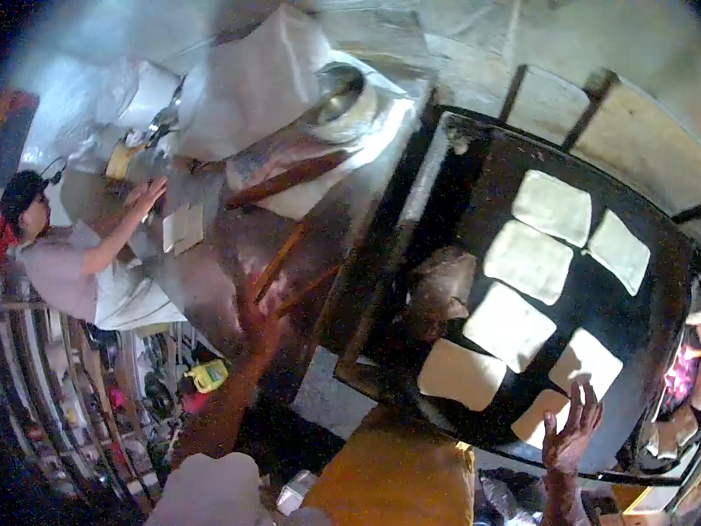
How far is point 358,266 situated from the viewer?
1.646 ft

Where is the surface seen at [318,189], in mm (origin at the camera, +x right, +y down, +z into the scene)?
(-63, -141, 502)

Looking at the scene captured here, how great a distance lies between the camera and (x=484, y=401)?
0.396 meters

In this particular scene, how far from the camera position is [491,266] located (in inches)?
16.91

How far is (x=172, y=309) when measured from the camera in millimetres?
824

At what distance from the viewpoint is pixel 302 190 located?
51.5 centimetres

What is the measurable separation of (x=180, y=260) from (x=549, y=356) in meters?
0.955

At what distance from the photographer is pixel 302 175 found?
1.679 feet

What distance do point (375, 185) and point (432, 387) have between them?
0.391 m

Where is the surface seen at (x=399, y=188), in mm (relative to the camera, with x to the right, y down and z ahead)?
(95, -146, 509)

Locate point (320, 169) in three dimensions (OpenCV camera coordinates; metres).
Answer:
(-0.061, -0.181, 0.498)

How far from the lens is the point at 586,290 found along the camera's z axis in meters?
0.346

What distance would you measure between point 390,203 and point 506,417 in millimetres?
469

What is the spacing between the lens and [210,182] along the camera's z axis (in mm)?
634

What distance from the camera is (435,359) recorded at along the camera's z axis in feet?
1.481
